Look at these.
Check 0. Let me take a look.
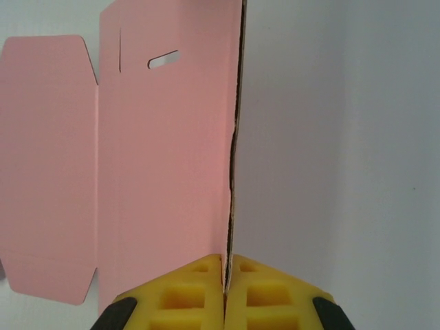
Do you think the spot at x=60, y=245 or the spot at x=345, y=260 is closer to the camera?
the spot at x=60, y=245
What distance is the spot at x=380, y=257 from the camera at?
about 306 millimetres
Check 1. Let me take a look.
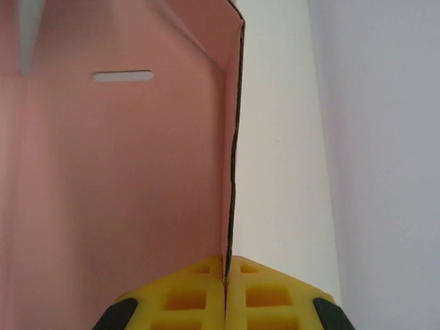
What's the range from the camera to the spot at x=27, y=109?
about 145 millimetres
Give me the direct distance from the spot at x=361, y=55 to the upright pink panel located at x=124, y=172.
about 451 millimetres
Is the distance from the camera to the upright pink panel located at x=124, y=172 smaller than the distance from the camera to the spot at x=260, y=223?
yep
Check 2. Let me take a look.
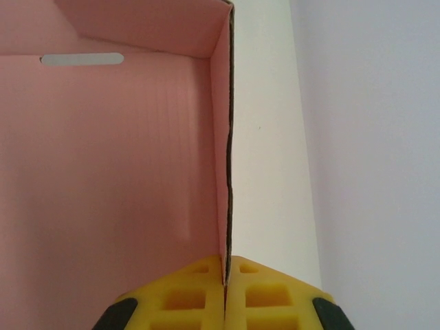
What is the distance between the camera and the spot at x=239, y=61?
about 275 millimetres
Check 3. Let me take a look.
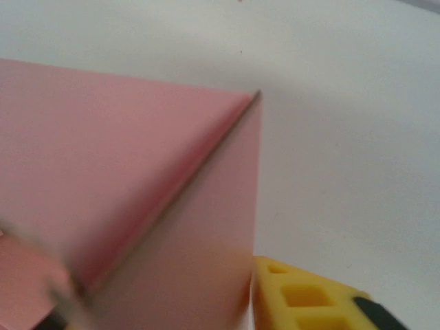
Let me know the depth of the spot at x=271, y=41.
about 336 millimetres
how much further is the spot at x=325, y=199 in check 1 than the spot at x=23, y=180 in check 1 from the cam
about 320 millimetres
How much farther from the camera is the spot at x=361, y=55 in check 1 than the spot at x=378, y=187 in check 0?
143 millimetres
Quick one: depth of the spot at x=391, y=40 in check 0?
about 312 millimetres
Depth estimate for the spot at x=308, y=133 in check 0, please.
about 294 millimetres
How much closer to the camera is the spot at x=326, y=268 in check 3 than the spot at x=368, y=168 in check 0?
61 millimetres
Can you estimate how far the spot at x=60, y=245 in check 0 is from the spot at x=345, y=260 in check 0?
about 291 millimetres
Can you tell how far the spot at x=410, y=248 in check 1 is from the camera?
about 467 millimetres
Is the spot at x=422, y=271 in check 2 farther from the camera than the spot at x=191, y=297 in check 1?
yep
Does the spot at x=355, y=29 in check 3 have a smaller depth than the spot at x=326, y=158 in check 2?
yep
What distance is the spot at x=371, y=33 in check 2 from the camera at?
about 408 millimetres
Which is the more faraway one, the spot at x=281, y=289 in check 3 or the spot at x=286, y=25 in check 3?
the spot at x=286, y=25 in check 3
